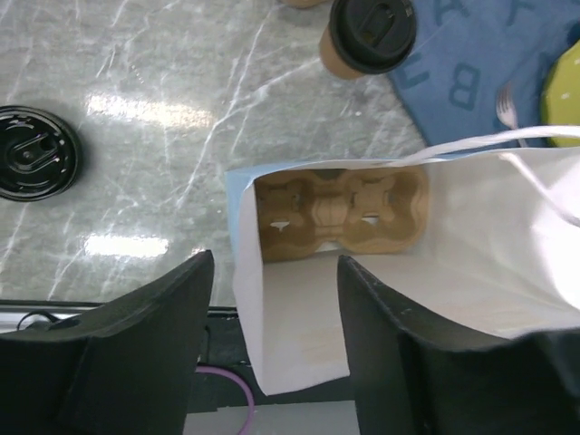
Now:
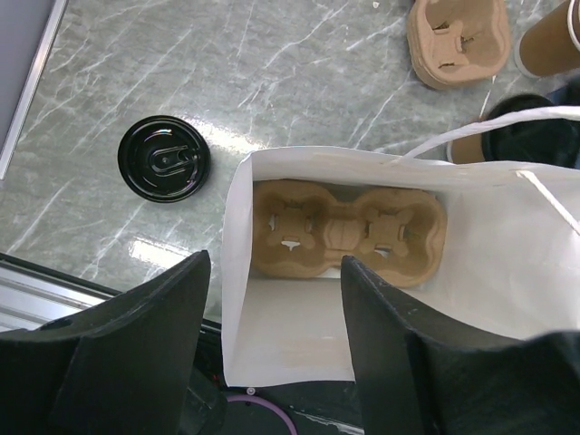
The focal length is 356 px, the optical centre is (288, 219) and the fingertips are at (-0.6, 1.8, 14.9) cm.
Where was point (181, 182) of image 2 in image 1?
[55, 173]
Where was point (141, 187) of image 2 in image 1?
[8, 189]
